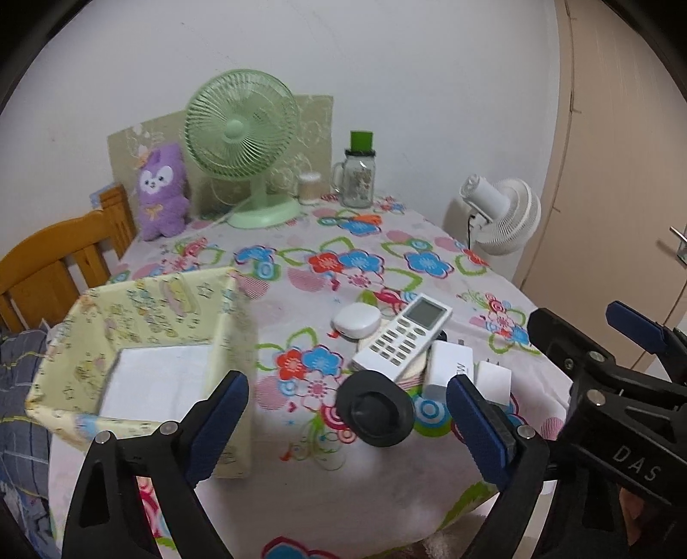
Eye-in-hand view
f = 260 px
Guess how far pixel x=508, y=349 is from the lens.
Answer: Maybe 275 mm.
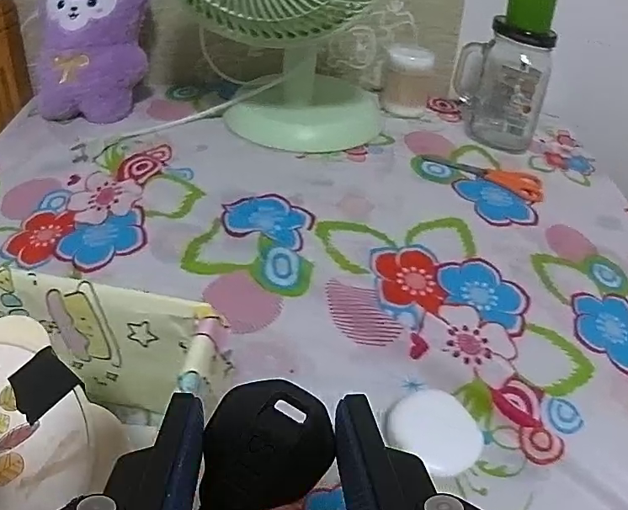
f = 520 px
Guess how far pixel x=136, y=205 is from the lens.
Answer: Maybe 408 mm.
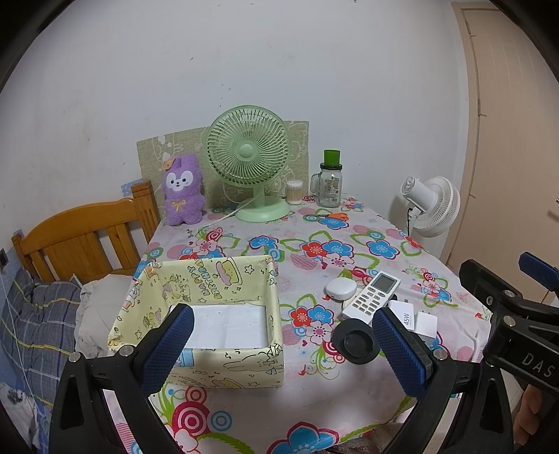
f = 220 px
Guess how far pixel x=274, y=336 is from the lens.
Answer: Maybe 187 mm.
